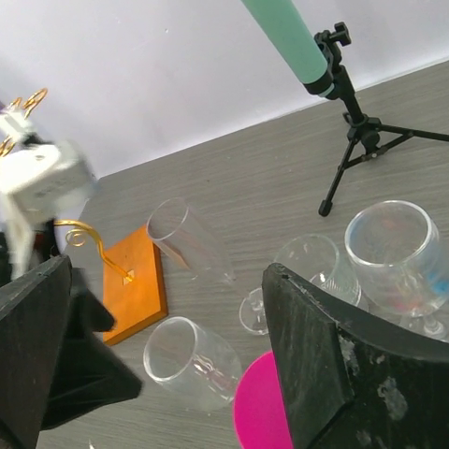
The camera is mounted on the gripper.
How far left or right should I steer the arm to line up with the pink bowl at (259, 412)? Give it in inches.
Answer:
From here, 2.6 in right.
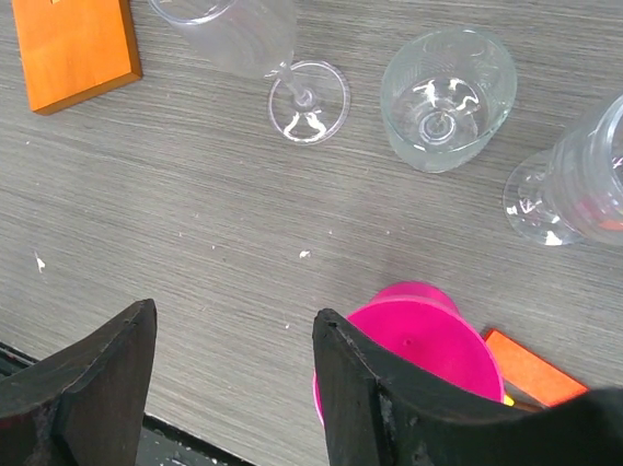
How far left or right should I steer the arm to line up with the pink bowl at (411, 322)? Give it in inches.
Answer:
From here, 3.2 in right.
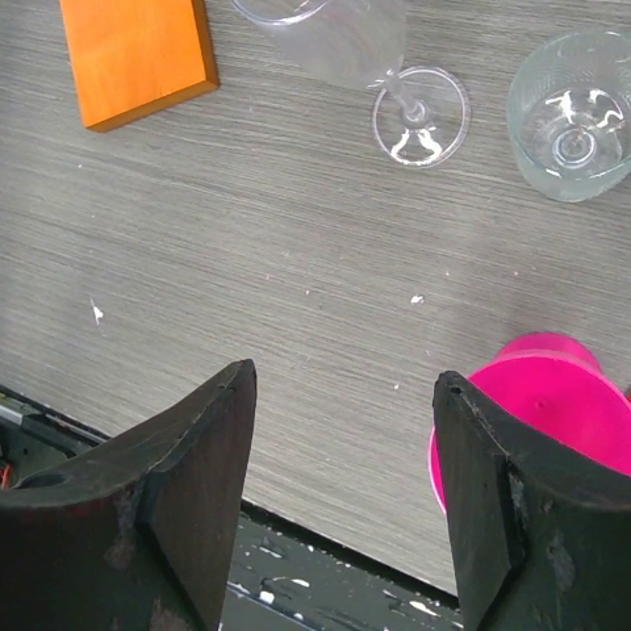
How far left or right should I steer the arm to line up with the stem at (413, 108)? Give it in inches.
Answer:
From here, 1.7 in right.
